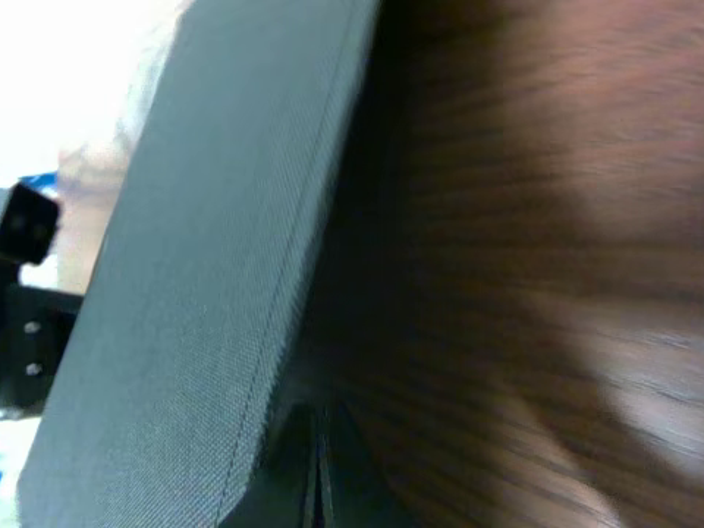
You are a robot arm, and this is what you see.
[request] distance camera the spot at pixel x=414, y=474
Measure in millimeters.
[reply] 123 millimeters
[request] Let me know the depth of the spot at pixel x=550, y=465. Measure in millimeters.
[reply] 95 millimeters
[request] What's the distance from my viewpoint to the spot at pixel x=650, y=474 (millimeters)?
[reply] 82 millimeters
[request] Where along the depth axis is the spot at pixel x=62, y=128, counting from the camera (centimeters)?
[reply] 70.1 centimeters
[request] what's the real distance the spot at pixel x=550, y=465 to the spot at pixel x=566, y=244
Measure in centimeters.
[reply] 4.3 centimeters
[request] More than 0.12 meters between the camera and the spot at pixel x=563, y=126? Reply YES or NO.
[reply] NO
